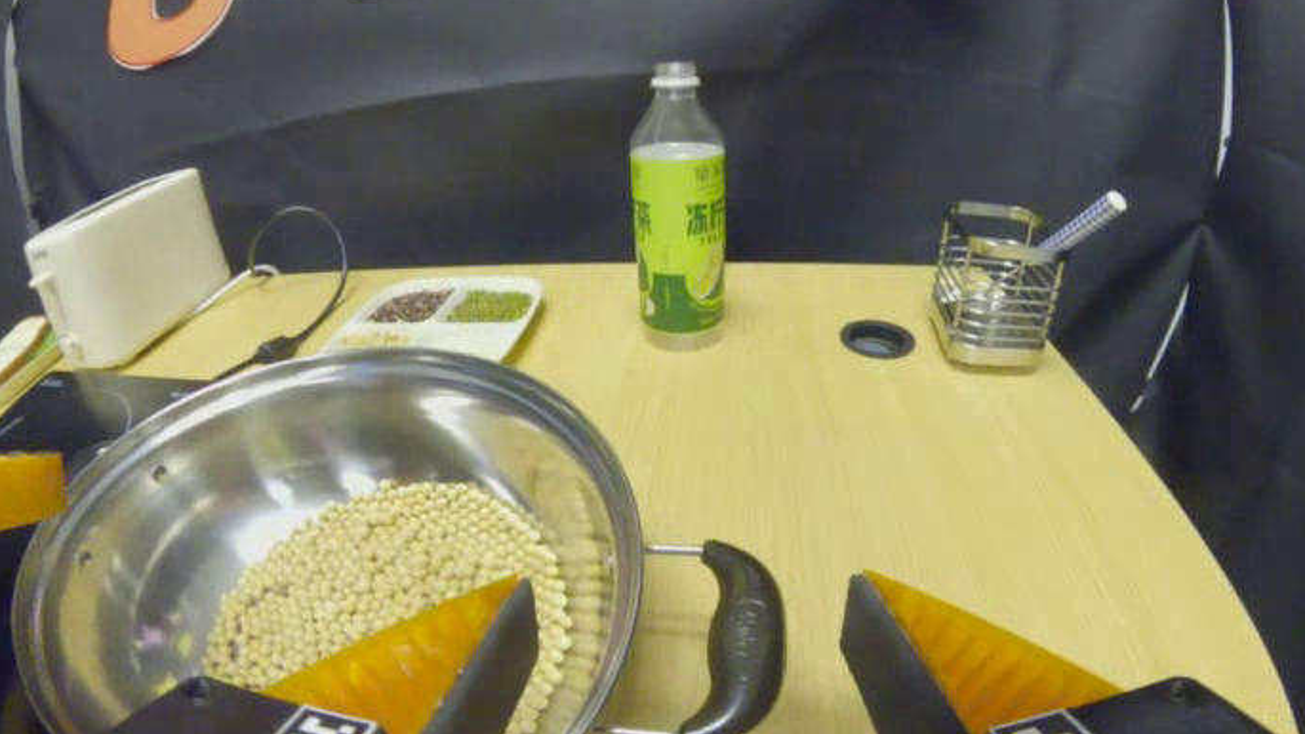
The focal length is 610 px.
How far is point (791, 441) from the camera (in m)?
0.34
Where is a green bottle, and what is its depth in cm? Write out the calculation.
Location: (677, 208)
Edge pixels: (631, 200), (726, 200)
Apparent size = 726 - 631 = 95 px
True size ~ 6.2 cm
Depth = focal length * true size / apparent size = 610 * 6.2 / 95 = 39.8 cm
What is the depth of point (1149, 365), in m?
0.73
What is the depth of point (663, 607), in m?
0.24
